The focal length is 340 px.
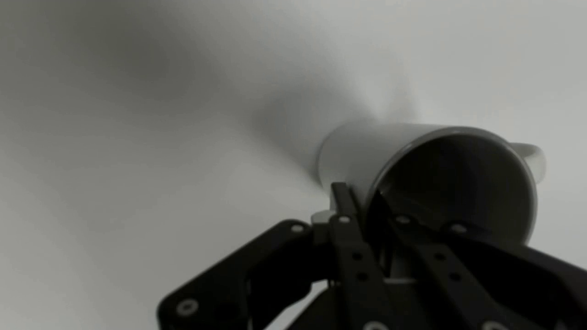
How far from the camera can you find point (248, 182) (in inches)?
10.75

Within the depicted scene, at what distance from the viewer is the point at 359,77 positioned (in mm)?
263

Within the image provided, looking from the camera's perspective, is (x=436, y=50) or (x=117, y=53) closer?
(x=117, y=53)

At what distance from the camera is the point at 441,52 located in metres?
0.266

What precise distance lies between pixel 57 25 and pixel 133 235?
0.523 feet

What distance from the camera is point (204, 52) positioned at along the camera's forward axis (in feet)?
0.793

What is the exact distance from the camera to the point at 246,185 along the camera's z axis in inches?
10.76

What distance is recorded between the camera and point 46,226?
0.259 meters

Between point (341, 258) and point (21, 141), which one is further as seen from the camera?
point (21, 141)

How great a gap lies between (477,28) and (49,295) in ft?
1.328

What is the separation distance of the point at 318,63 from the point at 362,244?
18.3 cm

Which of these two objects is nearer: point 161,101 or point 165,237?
point 161,101

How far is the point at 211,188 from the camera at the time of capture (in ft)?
0.885

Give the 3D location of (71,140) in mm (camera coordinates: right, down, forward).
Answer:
(-163, -19, 245)

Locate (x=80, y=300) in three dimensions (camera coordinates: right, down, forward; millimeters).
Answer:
(-179, 111, 280)

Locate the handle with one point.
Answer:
(536, 160)

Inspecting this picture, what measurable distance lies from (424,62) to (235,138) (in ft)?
0.528

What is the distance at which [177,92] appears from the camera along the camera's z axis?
246 mm
